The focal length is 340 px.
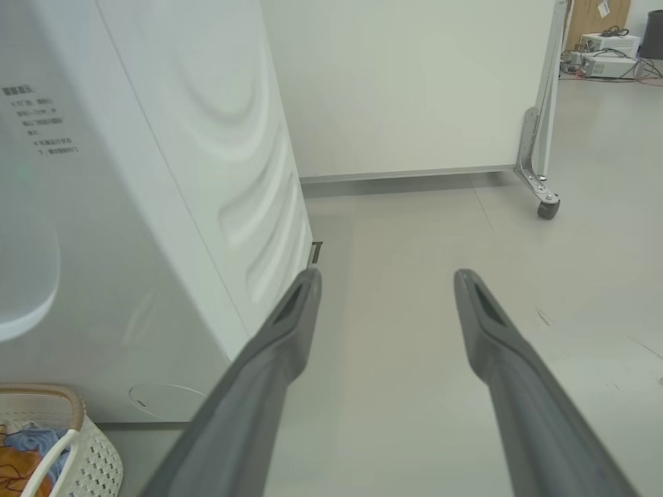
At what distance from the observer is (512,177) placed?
979 millimetres

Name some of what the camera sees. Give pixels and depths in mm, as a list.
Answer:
- wheeled white partition [539,200]: 789 mm

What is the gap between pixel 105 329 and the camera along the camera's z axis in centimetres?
36.7

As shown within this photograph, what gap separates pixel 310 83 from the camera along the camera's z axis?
2.589 ft

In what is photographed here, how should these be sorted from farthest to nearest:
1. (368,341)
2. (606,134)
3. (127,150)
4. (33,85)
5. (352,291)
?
(606,134)
(352,291)
(368,341)
(127,150)
(33,85)

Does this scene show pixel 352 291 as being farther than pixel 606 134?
No

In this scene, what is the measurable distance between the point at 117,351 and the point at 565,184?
1.10m

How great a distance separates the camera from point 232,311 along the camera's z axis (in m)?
0.41

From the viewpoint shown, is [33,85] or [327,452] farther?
[327,452]

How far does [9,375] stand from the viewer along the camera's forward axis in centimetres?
44.1

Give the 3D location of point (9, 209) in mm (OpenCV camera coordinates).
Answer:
(-268, -33, 302)

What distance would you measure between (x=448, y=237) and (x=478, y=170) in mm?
262

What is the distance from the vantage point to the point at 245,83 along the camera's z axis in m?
0.45

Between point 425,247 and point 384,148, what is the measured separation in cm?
29.4

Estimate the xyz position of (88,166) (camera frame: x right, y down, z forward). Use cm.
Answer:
(-16.8, -5.8, 25.0)

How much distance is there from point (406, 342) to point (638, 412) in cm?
35.4

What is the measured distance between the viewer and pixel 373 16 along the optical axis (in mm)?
699

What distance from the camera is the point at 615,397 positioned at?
0.45 meters
